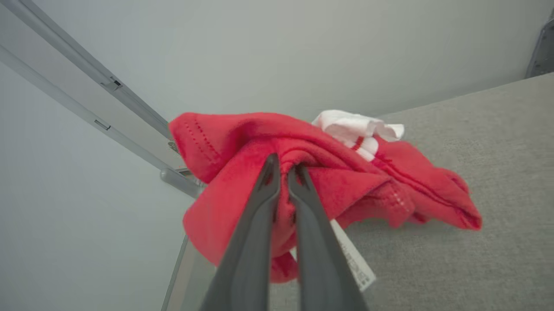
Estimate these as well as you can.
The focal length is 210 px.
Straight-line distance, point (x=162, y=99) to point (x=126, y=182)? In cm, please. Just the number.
21
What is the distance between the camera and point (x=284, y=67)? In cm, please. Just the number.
40
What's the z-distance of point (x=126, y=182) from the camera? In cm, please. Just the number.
47
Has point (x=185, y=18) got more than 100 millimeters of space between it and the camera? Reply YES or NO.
YES
